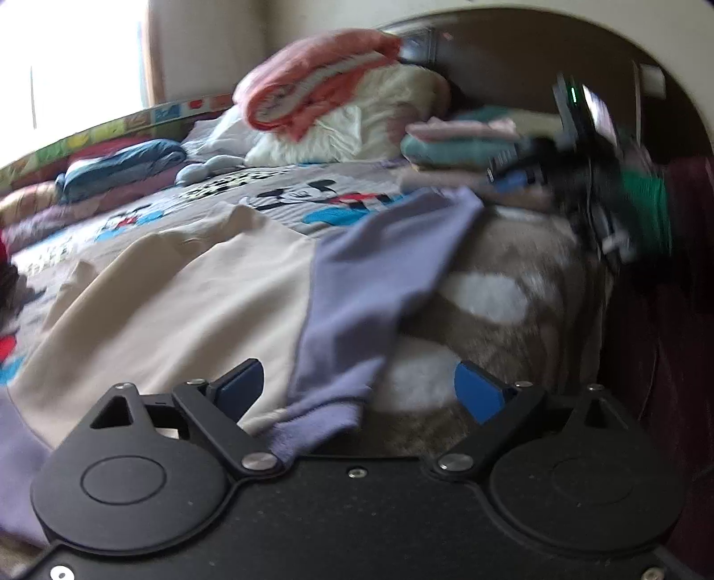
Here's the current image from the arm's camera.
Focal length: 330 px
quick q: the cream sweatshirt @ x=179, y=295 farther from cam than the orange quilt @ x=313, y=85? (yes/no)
no
